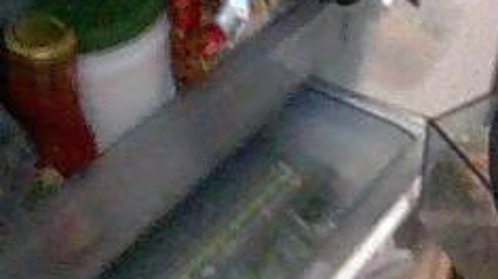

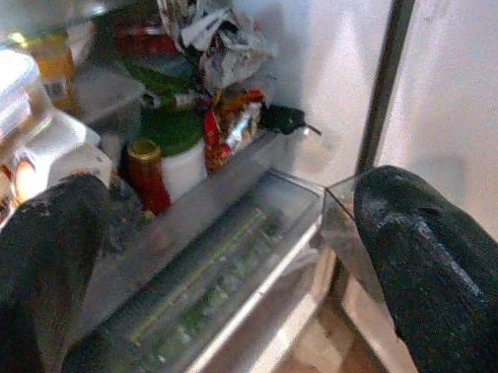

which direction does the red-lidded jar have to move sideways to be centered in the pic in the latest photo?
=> Right
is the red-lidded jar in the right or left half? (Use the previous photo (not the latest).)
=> Left
